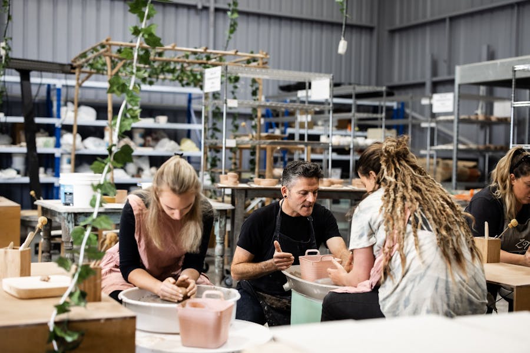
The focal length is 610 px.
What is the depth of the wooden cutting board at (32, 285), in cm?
192.0
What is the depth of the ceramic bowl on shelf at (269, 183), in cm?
619.9
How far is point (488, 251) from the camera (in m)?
3.16
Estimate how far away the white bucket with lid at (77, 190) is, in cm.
468.4
